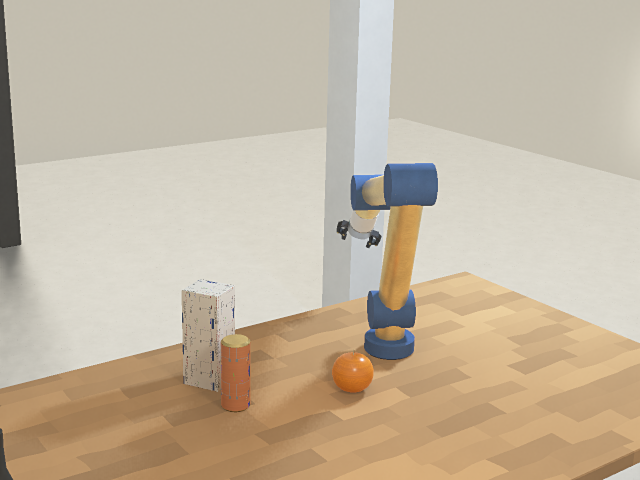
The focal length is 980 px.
<question>what is distance of point x=602, y=392 to the camera
[feet]</question>
<answer>Somewhere near 6.2 feet.</answer>
<question>distance from camera to the can at pixel x=235, y=373? [feet]</question>
<answer>About 5.7 feet from the camera.</answer>
<question>Which is farther away in this picture, point x=227, y=380 or point x=252, y=146?</question>
<answer>Point x=252, y=146, by depth.</answer>
<question>Judging from the image, how far is the box at pixel x=206, y=331 from point x=252, y=146? [feet]</question>
<answer>They're about 16.7 feet apart.</answer>
<question>Could you estimate how far the box at pixel x=206, y=331 is from the camera? [feet]</question>
<answer>Approximately 6.0 feet.</answer>
<question>Roughly how far is point x=209, y=307 from the can at pixel x=235, y=373 in the actual scene? [feet]</question>
<answer>Roughly 0.5 feet in a straight line.</answer>
<question>Taking depth into account, what's the distance between point x=602, y=392 and point x=380, y=303? [feet]</question>
<answer>Just about 1.5 feet.</answer>
<question>What depth would a depth sensor at the camera report for point x=209, y=307? [feet]</question>
<answer>It's about 5.9 feet away.</answer>
